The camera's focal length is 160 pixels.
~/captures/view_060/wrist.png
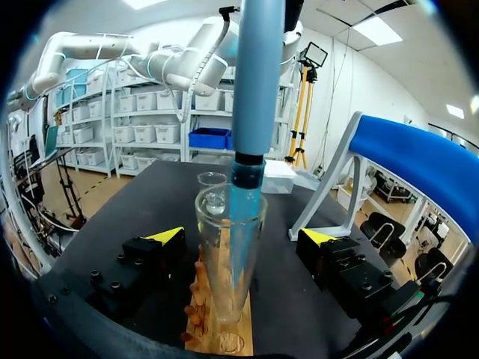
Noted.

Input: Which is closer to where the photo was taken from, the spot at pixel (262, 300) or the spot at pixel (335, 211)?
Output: The spot at pixel (262, 300)
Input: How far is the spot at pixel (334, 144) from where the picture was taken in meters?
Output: 2.332 m
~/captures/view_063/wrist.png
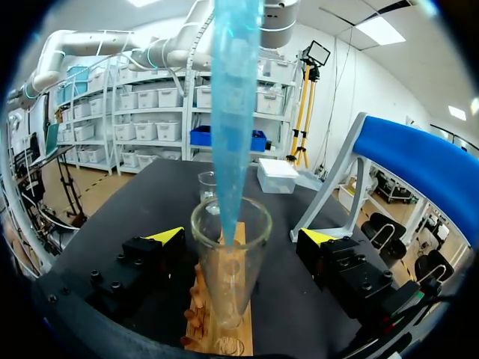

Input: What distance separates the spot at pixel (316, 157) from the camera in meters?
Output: 2.390 m
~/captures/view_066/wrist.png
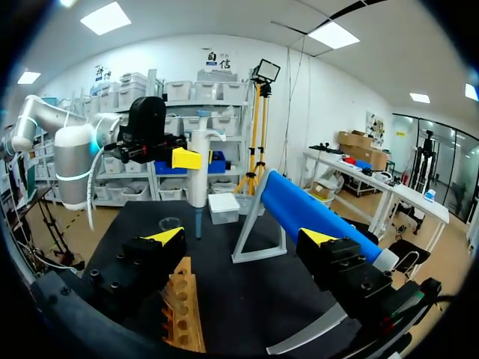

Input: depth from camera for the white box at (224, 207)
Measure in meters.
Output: 0.562 m
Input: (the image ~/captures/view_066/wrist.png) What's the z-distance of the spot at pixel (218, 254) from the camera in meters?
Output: 0.419 m
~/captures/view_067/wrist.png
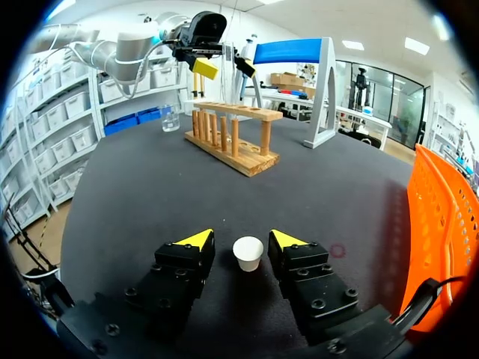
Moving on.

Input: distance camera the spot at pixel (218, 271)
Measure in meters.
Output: 0.108 m
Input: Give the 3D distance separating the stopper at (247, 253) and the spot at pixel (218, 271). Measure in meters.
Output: 0.034 m
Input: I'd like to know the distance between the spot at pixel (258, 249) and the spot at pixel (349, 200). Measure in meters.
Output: 0.148 m
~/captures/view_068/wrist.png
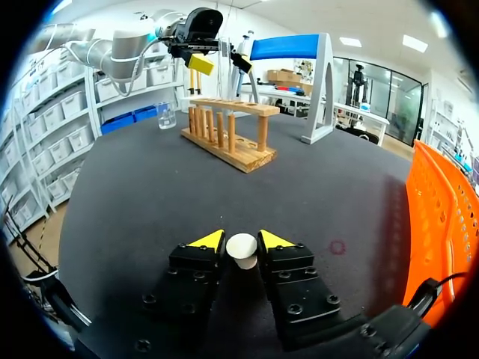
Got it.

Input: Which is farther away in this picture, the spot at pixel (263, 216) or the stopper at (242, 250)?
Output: The spot at pixel (263, 216)
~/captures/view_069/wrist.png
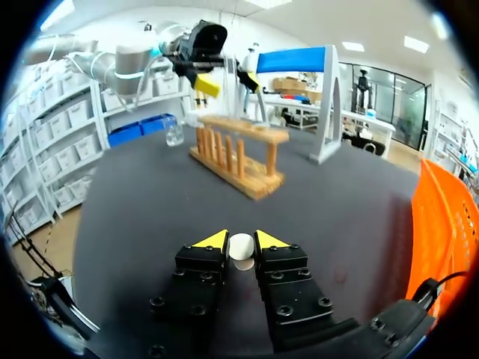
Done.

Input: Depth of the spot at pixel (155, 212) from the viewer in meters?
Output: 0.203 m
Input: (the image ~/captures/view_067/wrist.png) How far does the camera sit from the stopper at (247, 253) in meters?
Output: 0.098 m
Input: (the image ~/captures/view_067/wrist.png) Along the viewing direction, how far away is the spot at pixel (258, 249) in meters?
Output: 0.101 m
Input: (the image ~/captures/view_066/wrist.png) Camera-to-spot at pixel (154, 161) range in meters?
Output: 1.622 m
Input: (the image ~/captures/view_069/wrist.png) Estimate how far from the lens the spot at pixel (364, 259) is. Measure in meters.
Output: 0.116 m
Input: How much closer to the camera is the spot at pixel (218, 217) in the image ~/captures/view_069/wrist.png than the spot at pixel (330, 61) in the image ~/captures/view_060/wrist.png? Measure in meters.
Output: 1.557 m
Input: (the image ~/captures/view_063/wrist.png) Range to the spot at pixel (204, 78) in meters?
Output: 1.675 m
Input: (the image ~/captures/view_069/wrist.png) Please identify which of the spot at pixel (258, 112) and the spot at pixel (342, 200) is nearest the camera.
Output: The spot at pixel (342, 200)
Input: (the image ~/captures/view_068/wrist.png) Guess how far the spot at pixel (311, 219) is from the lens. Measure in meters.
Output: 0.146 m
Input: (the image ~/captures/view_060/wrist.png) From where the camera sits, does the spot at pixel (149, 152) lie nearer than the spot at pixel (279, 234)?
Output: No
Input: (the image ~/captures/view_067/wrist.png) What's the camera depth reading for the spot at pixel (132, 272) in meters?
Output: 0.094 m
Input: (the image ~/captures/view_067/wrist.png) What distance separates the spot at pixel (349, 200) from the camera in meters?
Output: 0.171 m
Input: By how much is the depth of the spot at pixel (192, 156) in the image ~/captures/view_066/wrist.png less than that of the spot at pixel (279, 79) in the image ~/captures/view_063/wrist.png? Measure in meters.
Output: 1.276 m
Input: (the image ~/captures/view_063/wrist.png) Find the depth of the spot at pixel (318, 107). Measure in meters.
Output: 2.055 m
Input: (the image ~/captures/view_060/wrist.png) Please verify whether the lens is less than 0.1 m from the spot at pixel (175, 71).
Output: No
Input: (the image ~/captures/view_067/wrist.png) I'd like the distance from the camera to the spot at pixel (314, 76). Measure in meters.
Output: 4.100 m
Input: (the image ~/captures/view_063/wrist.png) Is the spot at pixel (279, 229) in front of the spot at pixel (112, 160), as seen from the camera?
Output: Yes
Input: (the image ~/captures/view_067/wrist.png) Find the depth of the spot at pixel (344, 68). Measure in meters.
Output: 3.840 m
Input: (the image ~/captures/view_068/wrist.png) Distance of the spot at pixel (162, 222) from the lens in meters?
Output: 0.145 m
